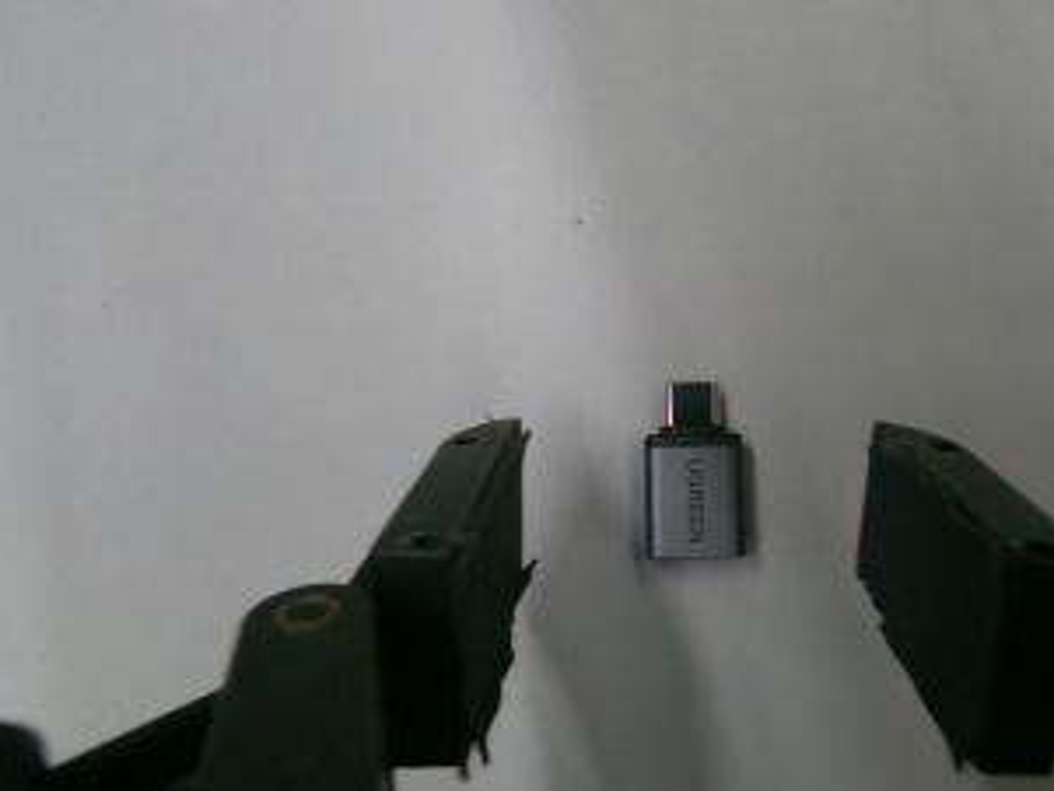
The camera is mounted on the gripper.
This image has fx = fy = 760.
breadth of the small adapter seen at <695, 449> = 14 mm
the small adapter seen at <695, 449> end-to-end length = 26 mm
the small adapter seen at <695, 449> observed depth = 112 mm
